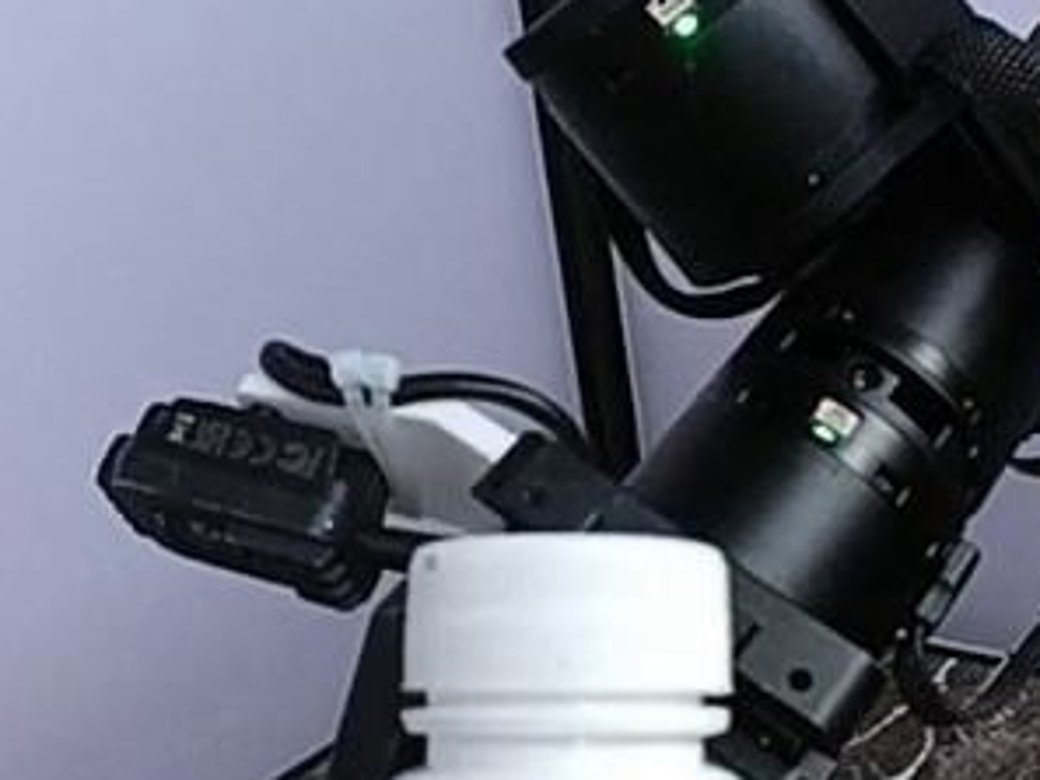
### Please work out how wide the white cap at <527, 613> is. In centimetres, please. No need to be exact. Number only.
1

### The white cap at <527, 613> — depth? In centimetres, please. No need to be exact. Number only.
8

